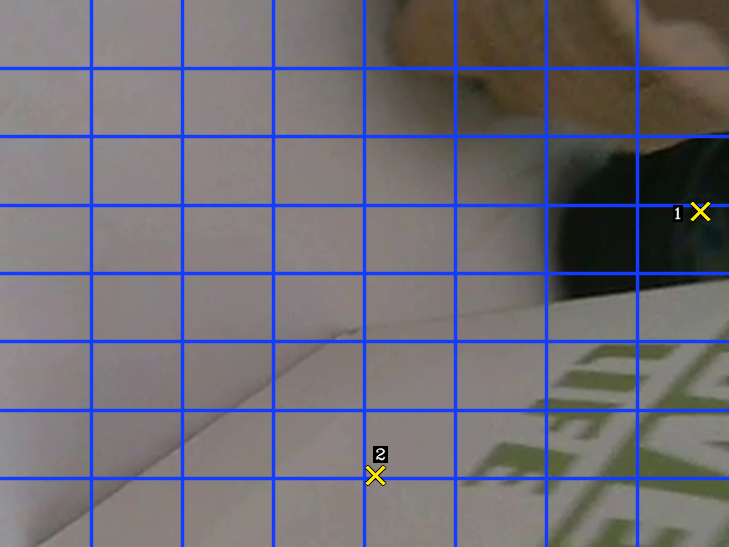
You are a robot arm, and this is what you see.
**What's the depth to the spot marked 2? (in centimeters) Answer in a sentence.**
The camera's distance to the spot marked 2 comes out to 17.5 centimeters.

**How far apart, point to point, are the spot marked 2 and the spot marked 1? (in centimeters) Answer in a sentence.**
The Euclidean distance from the spot marked 2 to the spot marked 1 measures 20.3 centimeters.

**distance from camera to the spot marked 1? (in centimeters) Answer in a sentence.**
The range from the camera to the spot marked 1 is 34.1 centimeters.

